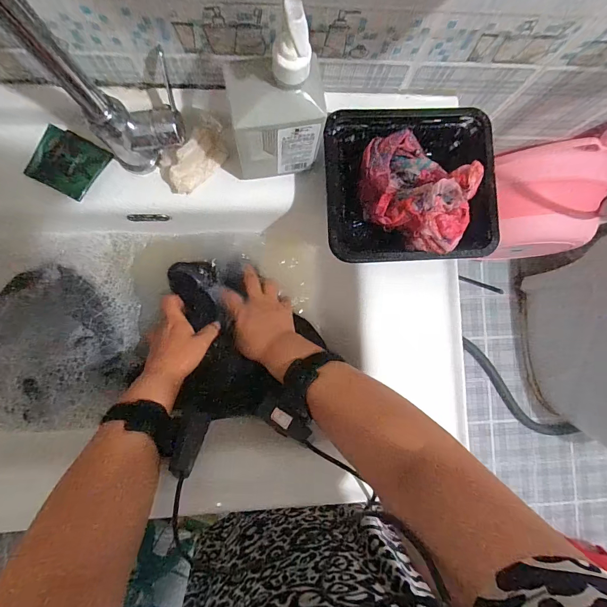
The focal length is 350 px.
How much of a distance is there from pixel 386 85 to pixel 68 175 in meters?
0.388

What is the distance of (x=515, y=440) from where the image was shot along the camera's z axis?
1250mm

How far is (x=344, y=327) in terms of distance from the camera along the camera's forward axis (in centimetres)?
53.4

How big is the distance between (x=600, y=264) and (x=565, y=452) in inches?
27.03

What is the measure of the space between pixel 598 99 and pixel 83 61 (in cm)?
62.2

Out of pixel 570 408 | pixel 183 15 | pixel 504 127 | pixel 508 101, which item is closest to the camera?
pixel 183 15

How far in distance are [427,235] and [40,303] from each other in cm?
51.6

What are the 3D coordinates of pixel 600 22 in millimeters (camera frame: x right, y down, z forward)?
(287, -272, 337)

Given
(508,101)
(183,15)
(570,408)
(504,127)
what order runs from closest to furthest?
1. (183,15)
2. (508,101)
3. (504,127)
4. (570,408)

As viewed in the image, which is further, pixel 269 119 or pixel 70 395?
pixel 70 395

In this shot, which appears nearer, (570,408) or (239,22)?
(239,22)

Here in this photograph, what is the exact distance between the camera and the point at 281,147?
0.360 m

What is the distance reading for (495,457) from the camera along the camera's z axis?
1233mm

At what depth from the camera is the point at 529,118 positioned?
1.615 feet

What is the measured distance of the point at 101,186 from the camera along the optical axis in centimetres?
46.0

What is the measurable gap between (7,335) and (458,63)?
2.193 ft

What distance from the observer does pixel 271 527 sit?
0.635m

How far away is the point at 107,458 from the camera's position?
334 millimetres

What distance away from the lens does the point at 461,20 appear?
33.0 cm

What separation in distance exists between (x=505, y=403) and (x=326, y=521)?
0.942m

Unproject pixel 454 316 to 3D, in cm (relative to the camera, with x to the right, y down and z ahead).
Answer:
(19.4, 1.7, 44.8)

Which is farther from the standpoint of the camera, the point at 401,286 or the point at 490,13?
the point at 401,286

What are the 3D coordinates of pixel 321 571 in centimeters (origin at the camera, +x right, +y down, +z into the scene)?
(2.3, 35.2, 45.6)
